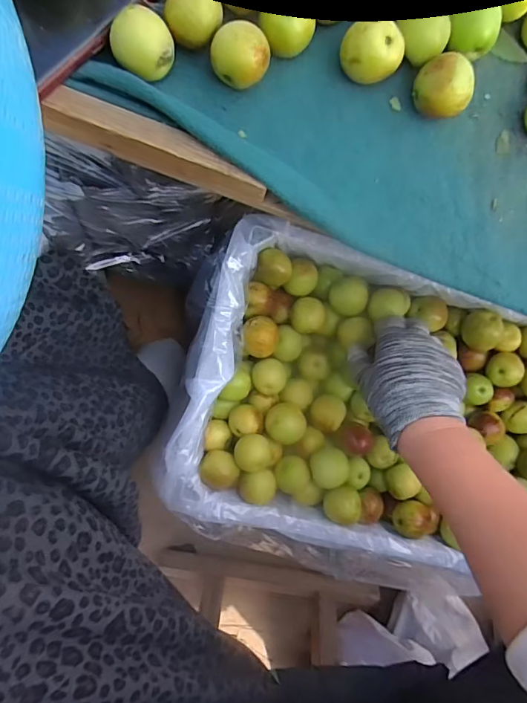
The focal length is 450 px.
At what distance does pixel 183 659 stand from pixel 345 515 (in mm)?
203

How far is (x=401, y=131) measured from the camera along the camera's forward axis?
308 mm

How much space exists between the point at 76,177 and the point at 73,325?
0.12 meters

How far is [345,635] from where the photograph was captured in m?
0.64

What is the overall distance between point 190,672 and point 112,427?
0.570 feet

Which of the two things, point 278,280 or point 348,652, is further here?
point 348,652

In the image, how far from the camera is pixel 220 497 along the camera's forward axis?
0.43m

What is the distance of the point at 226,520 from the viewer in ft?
1.39

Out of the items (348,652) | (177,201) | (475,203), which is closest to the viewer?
(475,203)

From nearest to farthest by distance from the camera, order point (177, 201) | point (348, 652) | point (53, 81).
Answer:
point (53, 81)
point (177, 201)
point (348, 652)

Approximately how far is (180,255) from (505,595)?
15.71 inches

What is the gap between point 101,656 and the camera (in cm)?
24.2

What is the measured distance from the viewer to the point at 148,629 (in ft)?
0.86

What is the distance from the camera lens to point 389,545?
1.474 ft

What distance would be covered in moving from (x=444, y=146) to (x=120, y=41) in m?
0.22

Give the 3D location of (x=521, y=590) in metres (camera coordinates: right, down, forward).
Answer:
(0.161, 0.149, 0.283)

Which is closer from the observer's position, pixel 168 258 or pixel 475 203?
pixel 475 203

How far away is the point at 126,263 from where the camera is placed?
1.553 ft

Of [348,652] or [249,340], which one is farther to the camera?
[348,652]

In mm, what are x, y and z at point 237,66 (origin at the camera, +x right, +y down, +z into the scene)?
(-16, -171, 272)

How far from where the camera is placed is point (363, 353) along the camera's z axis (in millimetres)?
459

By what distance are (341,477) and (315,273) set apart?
207mm

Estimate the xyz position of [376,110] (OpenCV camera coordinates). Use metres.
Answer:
(0.076, -0.162, 0.305)
